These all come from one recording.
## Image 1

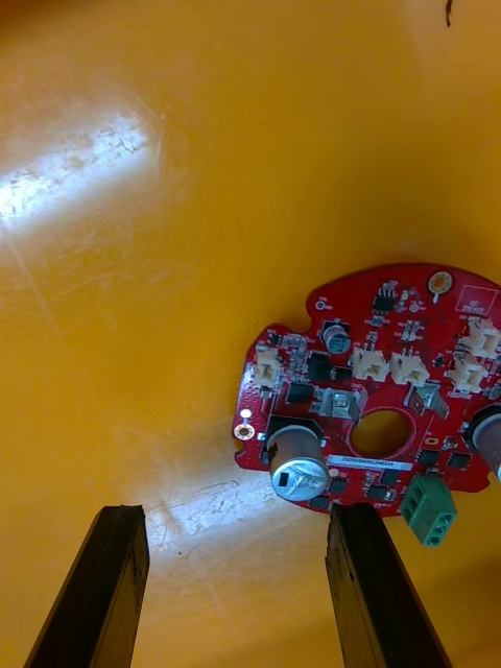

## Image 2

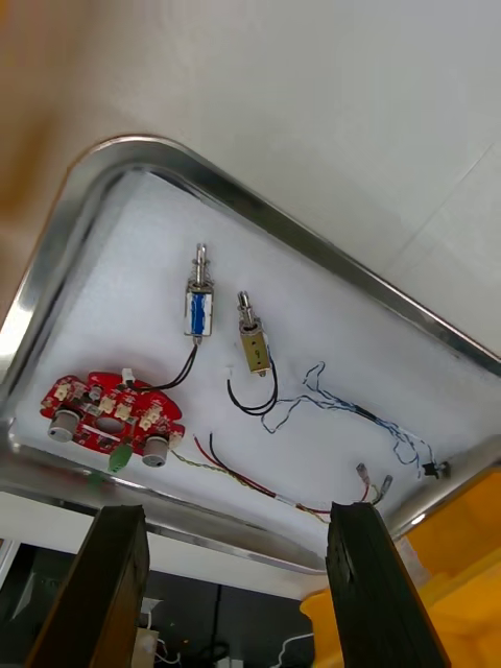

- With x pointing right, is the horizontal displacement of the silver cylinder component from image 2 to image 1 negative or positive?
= positive
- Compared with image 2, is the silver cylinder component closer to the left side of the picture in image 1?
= no
